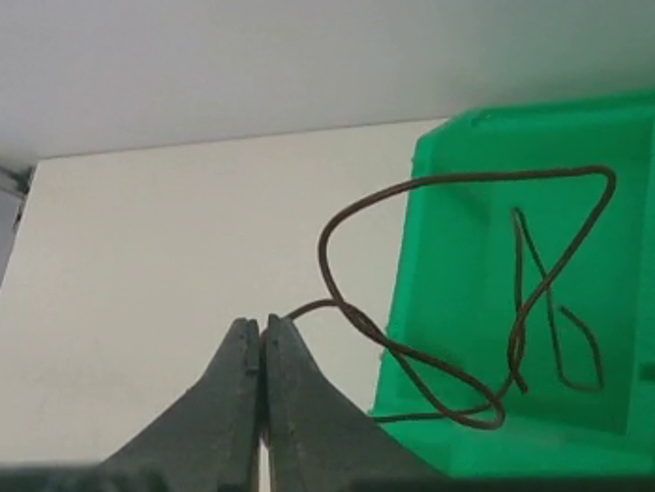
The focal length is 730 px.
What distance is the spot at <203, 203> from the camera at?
Roughly 56.9cm
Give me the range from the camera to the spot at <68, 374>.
Roughly 59.4cm
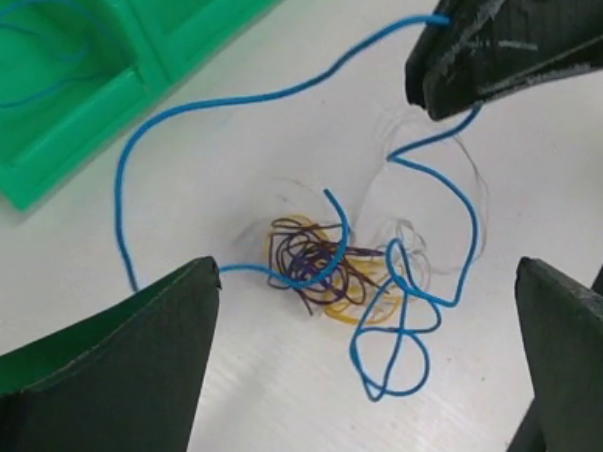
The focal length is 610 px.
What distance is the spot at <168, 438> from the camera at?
Roughly 12.1cm
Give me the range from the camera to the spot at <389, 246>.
Roughly 43.9cm
